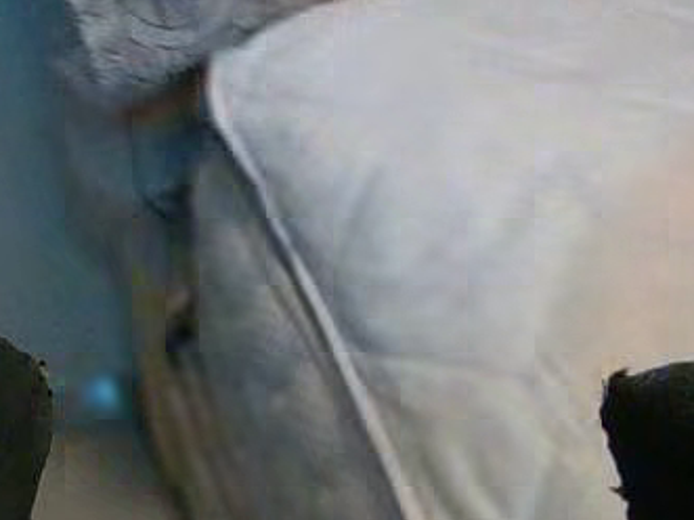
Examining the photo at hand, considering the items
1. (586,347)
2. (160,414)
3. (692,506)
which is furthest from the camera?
(160,414)

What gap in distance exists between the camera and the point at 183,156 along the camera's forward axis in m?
0.598

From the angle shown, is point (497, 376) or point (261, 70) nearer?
point (497, 376)

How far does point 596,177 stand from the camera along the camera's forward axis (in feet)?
1.413

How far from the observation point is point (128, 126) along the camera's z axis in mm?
569

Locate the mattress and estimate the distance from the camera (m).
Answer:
(518,233), 0.407 m

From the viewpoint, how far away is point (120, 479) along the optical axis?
34.62 inches

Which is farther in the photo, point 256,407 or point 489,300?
point 256,407

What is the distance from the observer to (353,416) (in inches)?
15.91

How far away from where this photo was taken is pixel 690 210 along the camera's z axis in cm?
41.1

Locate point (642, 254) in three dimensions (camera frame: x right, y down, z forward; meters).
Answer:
(0.129, -0.002, 0.390)

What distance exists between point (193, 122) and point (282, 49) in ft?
0.271

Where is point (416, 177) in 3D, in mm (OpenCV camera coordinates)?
(34, -42, 442)

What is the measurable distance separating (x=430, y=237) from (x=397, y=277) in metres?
0.025

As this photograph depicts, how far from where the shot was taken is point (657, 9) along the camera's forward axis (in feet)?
1.943

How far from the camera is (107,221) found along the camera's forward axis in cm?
65.4

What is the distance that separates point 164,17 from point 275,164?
123 mm

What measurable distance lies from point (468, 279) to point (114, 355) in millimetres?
597
